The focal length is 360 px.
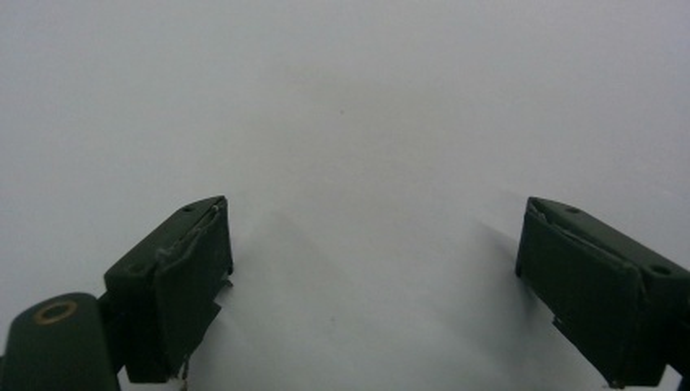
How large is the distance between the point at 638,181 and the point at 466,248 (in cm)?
6.7

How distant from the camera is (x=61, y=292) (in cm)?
10.1

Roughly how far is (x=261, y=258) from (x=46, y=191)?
0.08m

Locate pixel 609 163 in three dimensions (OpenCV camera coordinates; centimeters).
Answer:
(9.2, -1.1, 12.2)

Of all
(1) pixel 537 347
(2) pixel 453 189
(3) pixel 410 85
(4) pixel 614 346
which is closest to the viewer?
(4) pixel 614 346

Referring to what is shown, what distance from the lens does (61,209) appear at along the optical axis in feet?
0.37

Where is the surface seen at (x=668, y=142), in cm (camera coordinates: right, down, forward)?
(11.7, -1.9, 12.7)

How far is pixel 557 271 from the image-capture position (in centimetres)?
7.6

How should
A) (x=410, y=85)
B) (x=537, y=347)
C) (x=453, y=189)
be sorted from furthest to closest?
(x=410, y=85)
(x=453, y=189)
(x=537, y=347)

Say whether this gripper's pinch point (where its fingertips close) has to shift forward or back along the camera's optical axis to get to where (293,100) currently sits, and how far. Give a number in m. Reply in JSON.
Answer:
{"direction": "forward", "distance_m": 0.022}

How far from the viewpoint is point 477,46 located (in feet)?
0.49

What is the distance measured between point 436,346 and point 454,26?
0.435 ft

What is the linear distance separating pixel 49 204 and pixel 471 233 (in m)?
0.13

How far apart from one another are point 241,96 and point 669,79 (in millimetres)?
171

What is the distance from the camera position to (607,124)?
0.13 metres

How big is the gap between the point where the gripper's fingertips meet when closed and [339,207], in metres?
0.01

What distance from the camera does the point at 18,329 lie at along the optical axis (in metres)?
0.05

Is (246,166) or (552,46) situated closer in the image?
(246,166)

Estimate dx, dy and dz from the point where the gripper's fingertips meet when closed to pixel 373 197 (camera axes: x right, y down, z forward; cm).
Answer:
(0.1, -0.6, 0.2)

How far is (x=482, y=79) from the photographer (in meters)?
0.14

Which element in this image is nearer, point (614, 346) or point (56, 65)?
point (614, 346)

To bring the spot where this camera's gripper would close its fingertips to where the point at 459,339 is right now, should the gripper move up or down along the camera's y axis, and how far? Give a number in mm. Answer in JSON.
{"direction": "down", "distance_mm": 32}

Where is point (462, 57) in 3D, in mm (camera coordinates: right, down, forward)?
(49, -57, 146)

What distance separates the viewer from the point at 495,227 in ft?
0.36

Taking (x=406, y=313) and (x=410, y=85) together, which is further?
(x=410, y=85)

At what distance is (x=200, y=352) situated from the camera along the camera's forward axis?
9.2 centimetres

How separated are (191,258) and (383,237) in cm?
5.8
